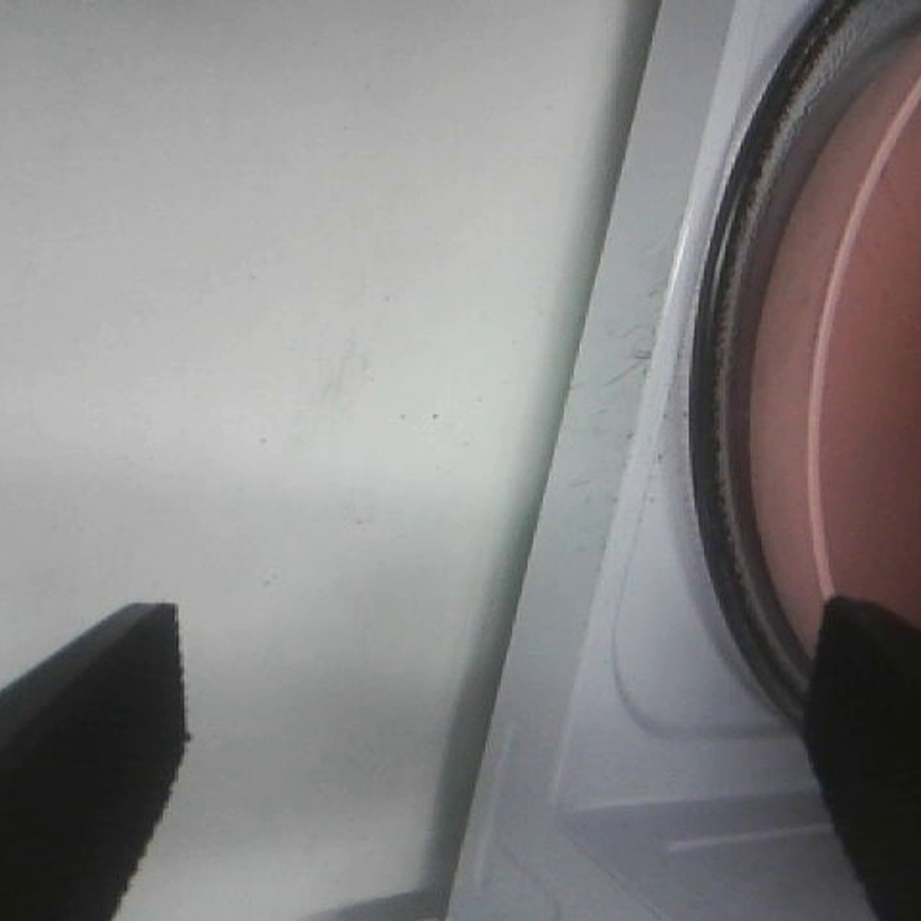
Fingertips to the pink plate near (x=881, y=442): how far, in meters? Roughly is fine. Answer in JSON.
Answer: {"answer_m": 0.17}
